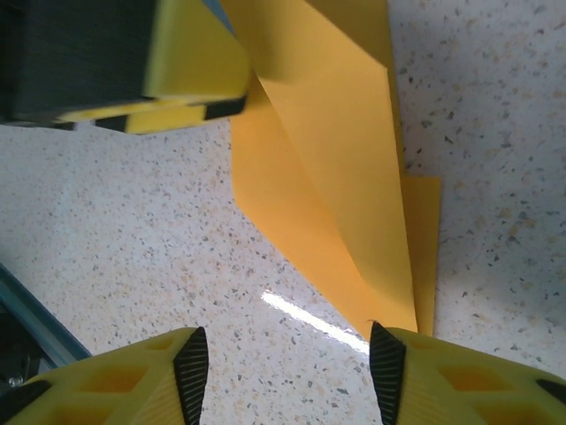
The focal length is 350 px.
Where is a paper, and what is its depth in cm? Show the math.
Location: (317, 173)
Endpoints: (326, 19), (343, 314)
Apparent size = √((343 - 326)² + (314 - 19)²) = 295 px
True size ≈ 12.7 cm
Distance from the camera = focal length × true size / apparent size = 350 × 12.7 / 295 = 15.1 cm
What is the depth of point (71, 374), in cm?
6.6
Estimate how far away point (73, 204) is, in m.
0.302
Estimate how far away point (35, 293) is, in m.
0.340
